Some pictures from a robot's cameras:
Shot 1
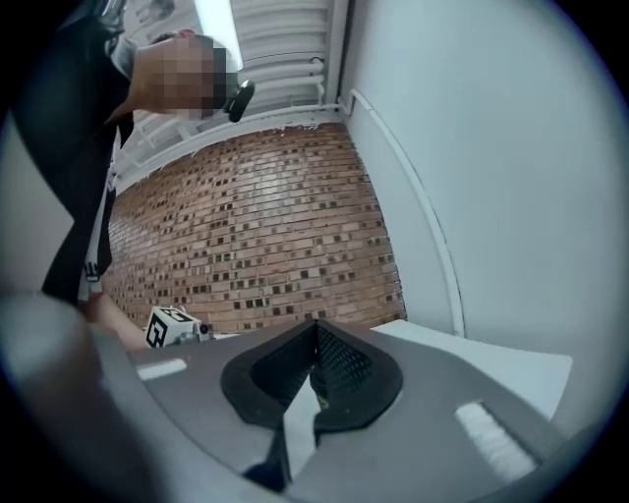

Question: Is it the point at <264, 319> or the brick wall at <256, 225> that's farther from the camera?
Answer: brick wall at <256, 225>

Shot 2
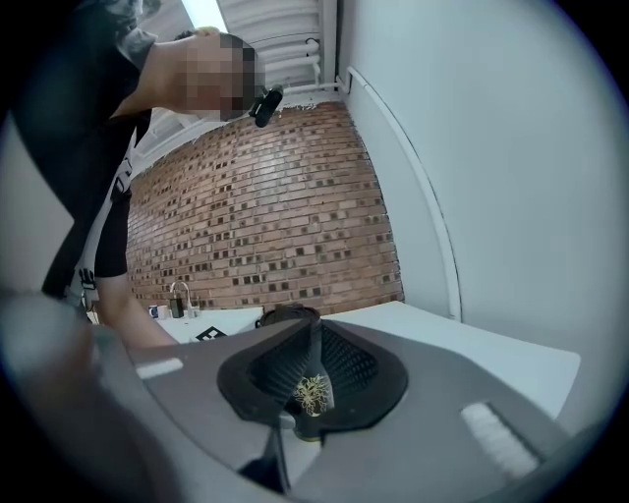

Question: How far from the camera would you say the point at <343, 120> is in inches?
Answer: 39.2

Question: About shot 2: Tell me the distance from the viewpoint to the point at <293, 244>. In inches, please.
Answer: 33.4

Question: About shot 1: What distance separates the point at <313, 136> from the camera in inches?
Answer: 43.7

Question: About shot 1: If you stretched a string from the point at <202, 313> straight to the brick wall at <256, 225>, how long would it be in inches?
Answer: 26.4

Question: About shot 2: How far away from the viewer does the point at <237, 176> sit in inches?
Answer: 36.9

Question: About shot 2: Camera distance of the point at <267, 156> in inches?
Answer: 37.6

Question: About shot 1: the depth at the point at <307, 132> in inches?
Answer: 44.3

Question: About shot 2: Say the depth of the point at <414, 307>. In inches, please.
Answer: 22.8

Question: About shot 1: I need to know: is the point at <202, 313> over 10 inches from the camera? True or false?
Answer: True.

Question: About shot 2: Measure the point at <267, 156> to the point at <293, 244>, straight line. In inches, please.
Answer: 27.7

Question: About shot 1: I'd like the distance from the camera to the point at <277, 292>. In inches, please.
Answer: 31.7

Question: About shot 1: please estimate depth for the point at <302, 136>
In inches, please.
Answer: 43.7

